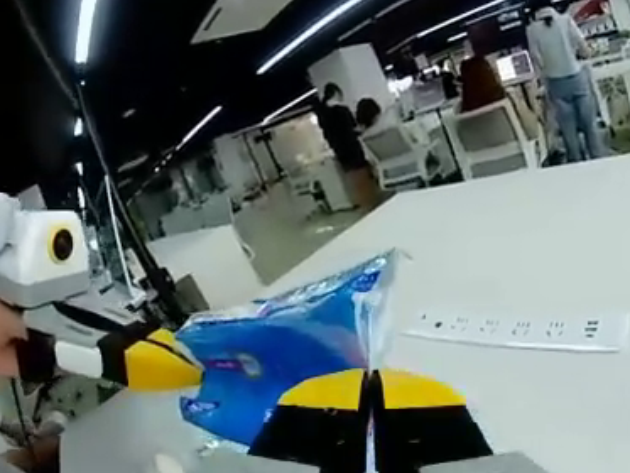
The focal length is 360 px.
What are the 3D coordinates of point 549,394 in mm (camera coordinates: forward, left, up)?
(249, -205, -150)

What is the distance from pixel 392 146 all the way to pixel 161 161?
3745 millimetres

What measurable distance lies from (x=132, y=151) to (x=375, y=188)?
146.20 inches

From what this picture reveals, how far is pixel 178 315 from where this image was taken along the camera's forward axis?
2.815 feet

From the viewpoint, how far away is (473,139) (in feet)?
6.40

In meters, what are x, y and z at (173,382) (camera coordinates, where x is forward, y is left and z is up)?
(0.182, 0.083, -0.084)

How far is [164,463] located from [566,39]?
9.268 feet

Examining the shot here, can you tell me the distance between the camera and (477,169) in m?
2.06

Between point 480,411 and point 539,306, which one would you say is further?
point 539,306

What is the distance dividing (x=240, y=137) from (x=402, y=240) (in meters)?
5.06

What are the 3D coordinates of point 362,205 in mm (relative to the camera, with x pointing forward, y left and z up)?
(3928, -524, 347)

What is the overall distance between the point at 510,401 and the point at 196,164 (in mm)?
5508

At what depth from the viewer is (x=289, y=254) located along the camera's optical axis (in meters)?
3.88

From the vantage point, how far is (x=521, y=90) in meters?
2.58

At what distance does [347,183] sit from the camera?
4.27 metres

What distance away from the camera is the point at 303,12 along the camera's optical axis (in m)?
3.90

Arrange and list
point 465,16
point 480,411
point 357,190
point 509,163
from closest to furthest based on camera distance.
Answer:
point 480,411
point 509,163
point 357,190
point 465,16

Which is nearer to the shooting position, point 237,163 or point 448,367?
point 448,367

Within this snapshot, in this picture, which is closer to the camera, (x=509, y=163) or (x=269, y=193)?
(x=509, y=163)

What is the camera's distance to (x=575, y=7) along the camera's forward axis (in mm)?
3532

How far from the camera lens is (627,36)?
316.3 centimetres

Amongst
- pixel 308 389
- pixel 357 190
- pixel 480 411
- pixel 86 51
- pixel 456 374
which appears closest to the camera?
pixel 308 389

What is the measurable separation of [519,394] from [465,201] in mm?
618
